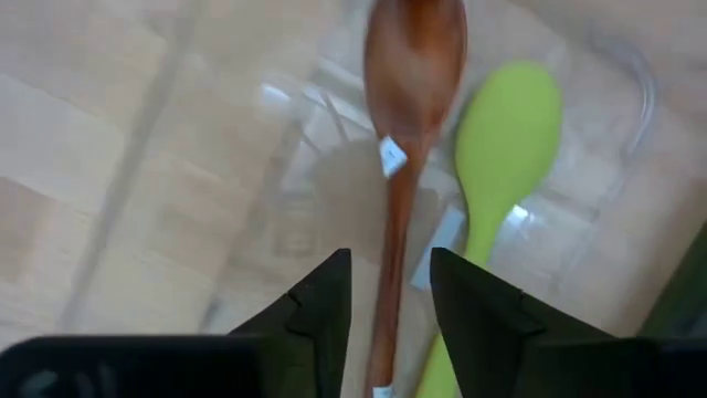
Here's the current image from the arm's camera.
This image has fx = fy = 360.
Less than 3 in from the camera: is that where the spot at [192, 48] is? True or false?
False.

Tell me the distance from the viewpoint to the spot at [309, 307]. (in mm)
About 67 mm.

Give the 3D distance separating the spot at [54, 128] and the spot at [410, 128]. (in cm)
About 17.6 cm.

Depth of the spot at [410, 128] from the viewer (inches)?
About 6.1 in.

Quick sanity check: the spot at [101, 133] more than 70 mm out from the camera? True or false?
True.

